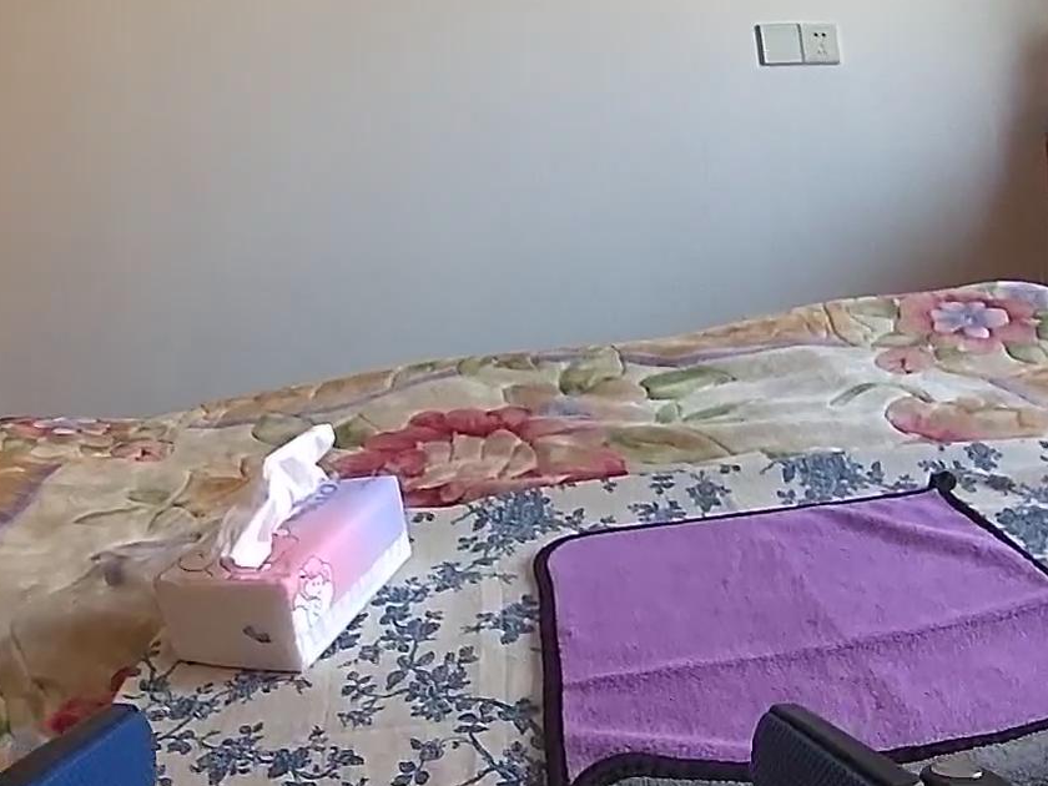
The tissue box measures 8.8cm across.
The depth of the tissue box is 46.4cm.
